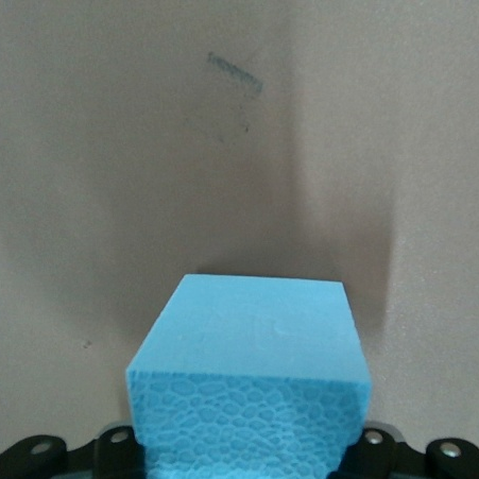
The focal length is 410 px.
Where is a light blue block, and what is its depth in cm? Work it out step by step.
Pixel: (247, 376)
Endpoints: (129, 392), (370, 392)
Size in pixels = 370 - 129 = 241 px
Real size ≈ 5.8 cm
Distance = focal length * real size / size in pixels = 410 * 5.8 / 241 = 9.9 cm
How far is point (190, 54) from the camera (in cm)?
13.2
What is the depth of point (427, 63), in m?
0.129
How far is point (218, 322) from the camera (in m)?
0.120
